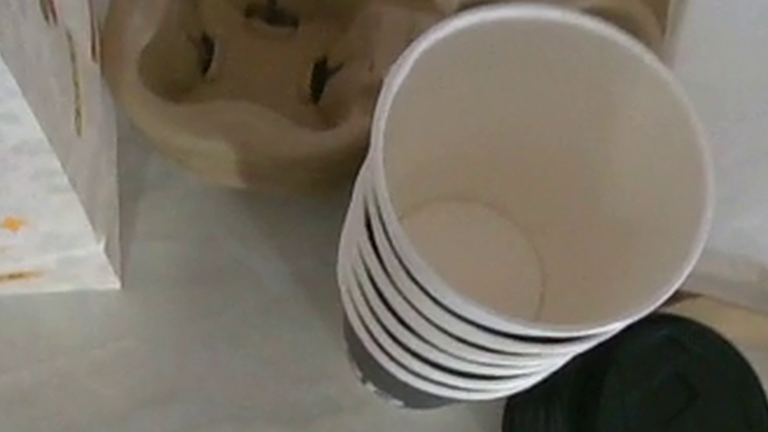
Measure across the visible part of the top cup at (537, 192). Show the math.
True span ≈ 8.5 cm
Edge pixels: (506, 332), (577, 16)
Span in the image = √((577 − 506)² + (332 − 16)²) = 324 px
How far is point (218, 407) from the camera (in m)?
0.39
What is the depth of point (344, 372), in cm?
40.2
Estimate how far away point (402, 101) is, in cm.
23.4
